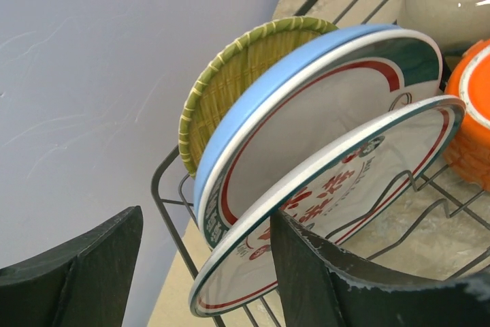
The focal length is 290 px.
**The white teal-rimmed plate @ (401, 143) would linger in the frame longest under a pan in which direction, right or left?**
right

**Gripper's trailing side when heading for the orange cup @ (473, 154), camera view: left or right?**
left

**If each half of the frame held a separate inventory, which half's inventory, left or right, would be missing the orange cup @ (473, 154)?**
left

